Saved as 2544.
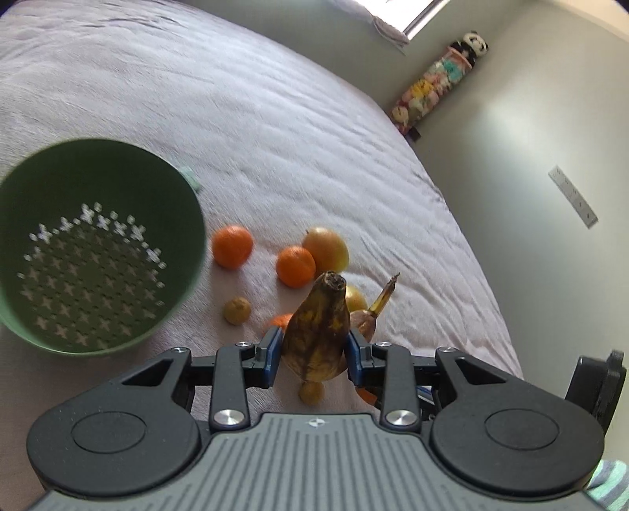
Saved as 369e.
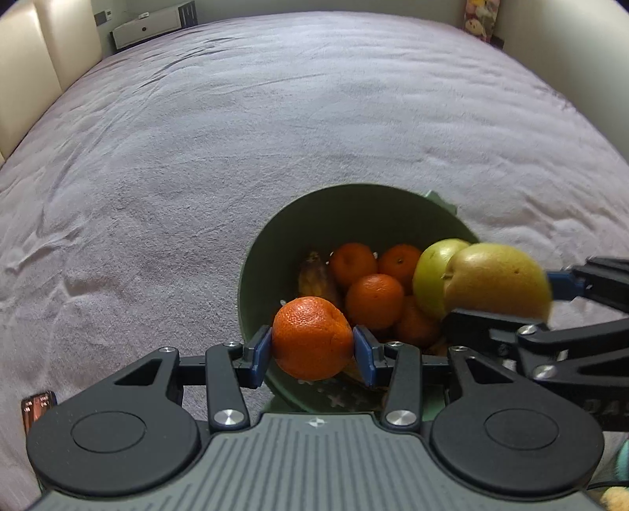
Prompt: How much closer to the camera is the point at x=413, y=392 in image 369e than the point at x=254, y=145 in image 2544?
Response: 402 mm

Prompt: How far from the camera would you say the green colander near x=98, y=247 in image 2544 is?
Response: ~224 mm

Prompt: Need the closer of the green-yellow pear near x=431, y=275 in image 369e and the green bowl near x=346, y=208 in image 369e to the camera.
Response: The green-yellow pear

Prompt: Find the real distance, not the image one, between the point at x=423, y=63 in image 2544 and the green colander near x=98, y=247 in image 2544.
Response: ~2644 mm

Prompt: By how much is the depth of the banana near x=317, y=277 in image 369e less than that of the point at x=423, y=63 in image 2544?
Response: 1707 mm

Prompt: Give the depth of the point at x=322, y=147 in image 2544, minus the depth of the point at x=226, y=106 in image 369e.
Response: 172 mm

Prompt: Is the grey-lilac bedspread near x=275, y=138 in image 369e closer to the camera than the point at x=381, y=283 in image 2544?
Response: Yes

